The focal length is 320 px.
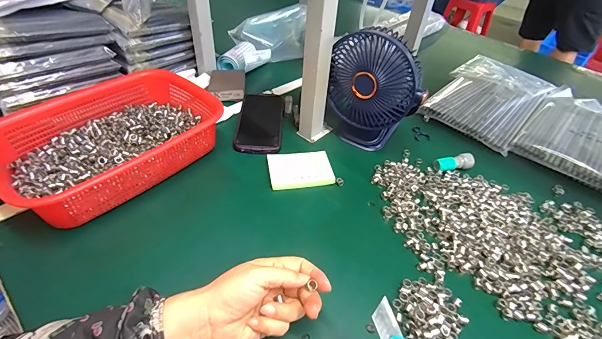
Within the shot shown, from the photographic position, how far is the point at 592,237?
44.5 centimetres

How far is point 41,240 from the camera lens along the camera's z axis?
0.397m

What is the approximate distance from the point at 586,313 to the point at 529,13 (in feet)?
8.433

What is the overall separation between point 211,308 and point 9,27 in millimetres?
534

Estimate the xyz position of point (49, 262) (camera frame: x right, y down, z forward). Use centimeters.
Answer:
(-29.7, 11.0, 38.2)

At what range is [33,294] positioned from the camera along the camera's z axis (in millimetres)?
358

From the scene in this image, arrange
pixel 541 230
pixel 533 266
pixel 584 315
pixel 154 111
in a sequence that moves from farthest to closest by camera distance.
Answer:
pixel 154 111 → pixel 541 230 → pixel 533 266 → pixel 584 315

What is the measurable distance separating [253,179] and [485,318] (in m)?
0.337

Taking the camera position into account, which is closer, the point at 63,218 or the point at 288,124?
the point at 63,218

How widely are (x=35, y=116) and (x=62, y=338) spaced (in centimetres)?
35.5

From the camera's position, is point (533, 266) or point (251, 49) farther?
point (251, 49)

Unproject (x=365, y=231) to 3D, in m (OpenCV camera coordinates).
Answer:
(0.087, 0.083, 0.431)

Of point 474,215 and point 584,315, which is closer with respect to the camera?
point 584,315

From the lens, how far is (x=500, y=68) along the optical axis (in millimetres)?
774

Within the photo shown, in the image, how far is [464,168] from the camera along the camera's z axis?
52.7cm

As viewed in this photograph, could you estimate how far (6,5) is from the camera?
48.8cm

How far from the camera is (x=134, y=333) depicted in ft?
0.826

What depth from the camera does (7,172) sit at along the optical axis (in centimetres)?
44.2

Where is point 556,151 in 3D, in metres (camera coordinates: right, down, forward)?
(0.455, -0.032, 0.576)

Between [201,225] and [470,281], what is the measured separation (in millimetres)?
341

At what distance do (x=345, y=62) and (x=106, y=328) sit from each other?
0.433 m

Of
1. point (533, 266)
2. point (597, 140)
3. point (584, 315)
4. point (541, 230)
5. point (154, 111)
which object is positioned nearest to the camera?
point (584, 315)

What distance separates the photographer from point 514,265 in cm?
39.9
